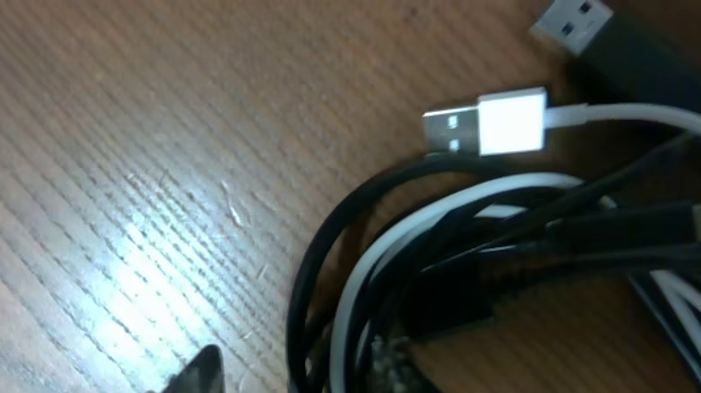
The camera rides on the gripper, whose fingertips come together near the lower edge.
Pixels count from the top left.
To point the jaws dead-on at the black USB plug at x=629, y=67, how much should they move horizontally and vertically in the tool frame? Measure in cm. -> 7.5 cm right, 6.6 cm up
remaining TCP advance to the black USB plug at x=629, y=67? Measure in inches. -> 1.1 in
